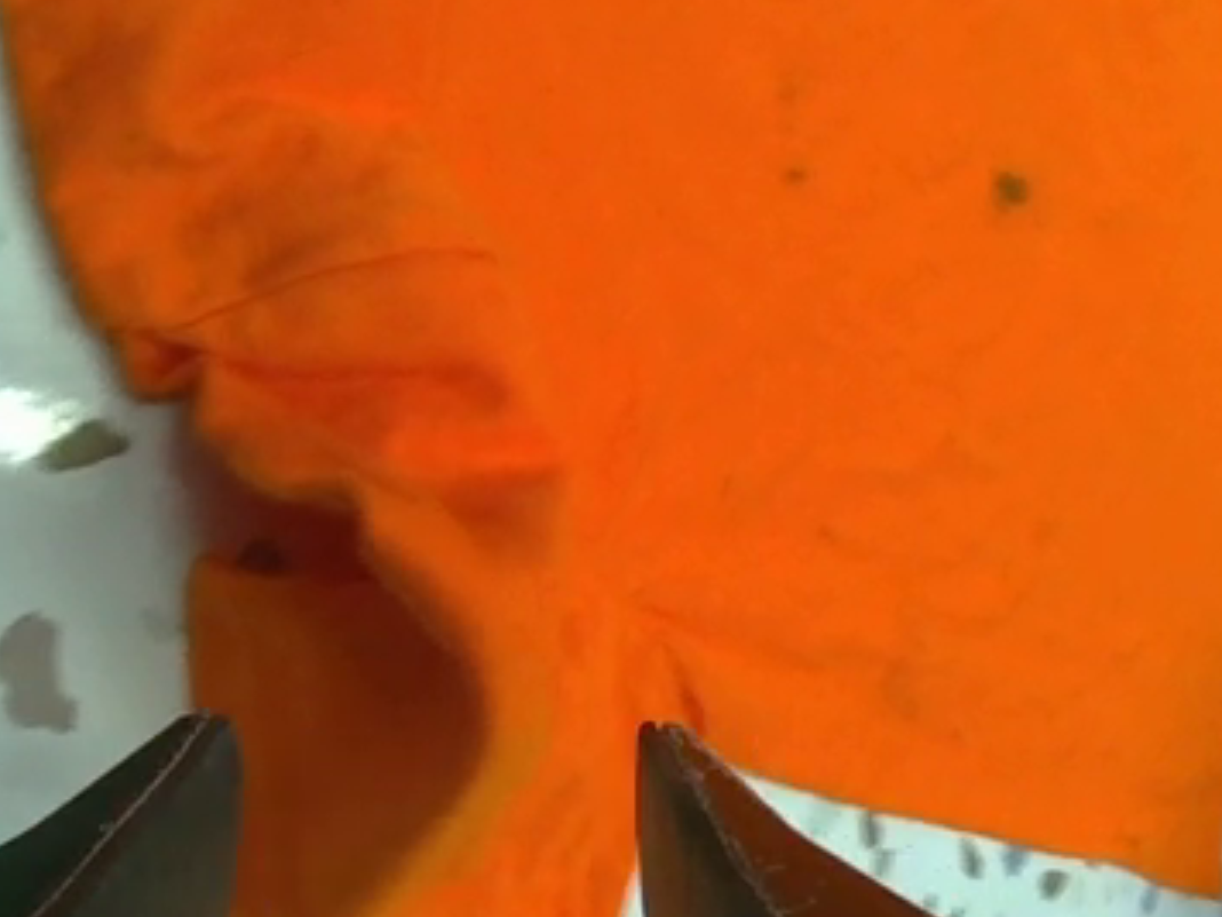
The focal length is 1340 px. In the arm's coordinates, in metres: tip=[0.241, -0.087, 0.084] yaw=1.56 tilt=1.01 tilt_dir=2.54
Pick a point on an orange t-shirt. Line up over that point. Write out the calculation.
Orange t-shirt: at (701, 163)
Where the gripper would land: (101, 656)
Gap right in the image ≈ 0.144 m
Gap up in the image ≈ 0.097 m
Image right, in the arm's axes = (cos(yaw), sin(yaw)) = (cos(1.56), sin(1.56)) = (0.011, 1.000)
Image up, in the arm's axes = (-sin(yaw), cos(yaw)) = (-1.000, 0.011)
Move = gap right · image right + gap up · image up = 0.144 · (0.011, 1.000) + 0.097 · (-1.000, 0.011) = (-0.095, 0.145) m
Goal = tip + move = (0.241, -0.087) + (-0.095, 0.145) = (0.146, 0.058) m
Distance to move = √((-0.095)² + 0.145²) = 0.173 m
Lined up to begin with (within 0.02 m)? 0.173 ≥ 0.02, so no
